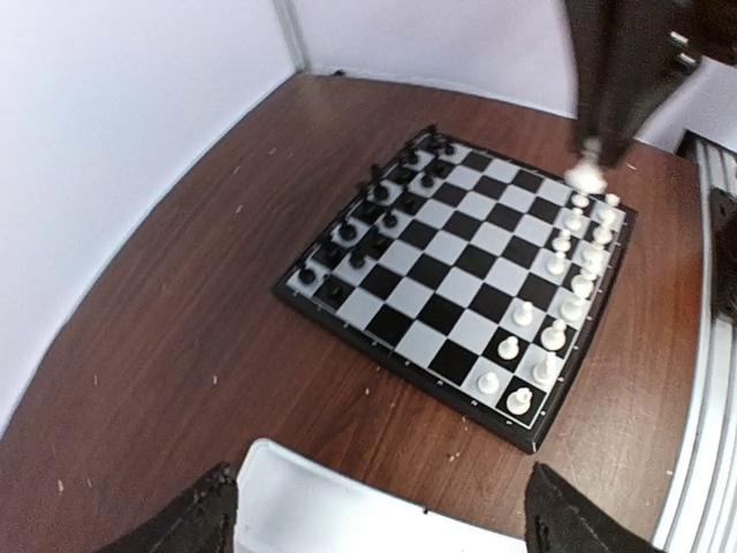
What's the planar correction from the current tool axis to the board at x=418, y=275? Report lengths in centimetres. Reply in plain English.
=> The alignment correction needed for the board at x=418, y=275 in the tool frame is 3.2 centimeters to the right and 4.9 centimeters down.
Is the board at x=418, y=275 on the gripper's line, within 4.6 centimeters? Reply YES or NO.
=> NO.
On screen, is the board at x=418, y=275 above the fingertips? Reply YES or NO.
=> YES.
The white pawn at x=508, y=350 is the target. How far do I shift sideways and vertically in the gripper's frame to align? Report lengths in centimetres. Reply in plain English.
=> The sideways and vertical offset from the gripper's axis to the white pawn at x=508, y=350 is 10.1 centimeters to the right and 8.1 centimeters down.
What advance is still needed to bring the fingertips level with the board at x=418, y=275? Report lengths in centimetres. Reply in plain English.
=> Along where the gripper points, the separation between its tips and the board at x=418, y=275 is 26.3 centimeters.
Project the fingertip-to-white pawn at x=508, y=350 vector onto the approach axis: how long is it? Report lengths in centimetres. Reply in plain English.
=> Ignoring sideways offset, the white pawn at x=508, y=350 is ahead of the fingertips along the approach axis by 18.7 centimeters.
